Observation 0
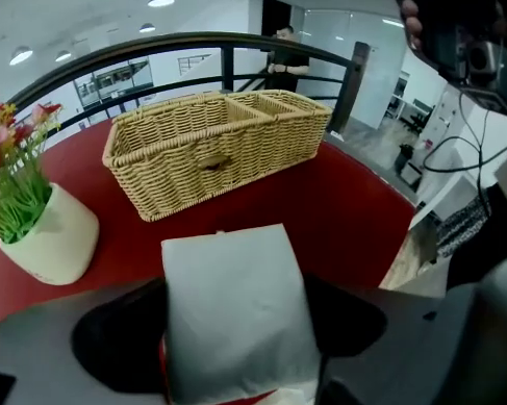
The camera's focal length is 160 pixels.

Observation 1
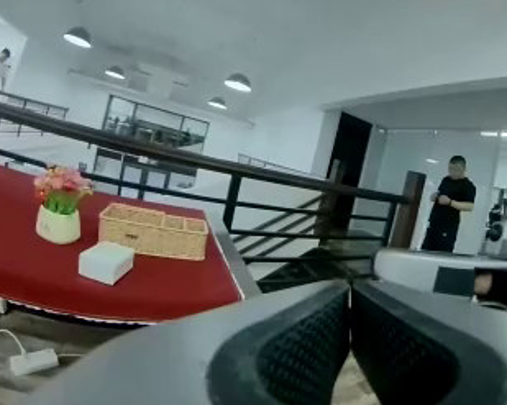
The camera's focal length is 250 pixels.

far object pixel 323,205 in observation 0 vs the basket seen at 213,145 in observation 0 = pixel 323,205 in observation 0
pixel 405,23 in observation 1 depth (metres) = 2.090
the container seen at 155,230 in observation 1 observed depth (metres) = 0.772
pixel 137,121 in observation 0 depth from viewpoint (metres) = 0.177
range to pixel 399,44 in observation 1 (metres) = 2.211
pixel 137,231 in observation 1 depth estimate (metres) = 0.759
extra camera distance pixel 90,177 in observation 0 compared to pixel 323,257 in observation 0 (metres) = 0.046
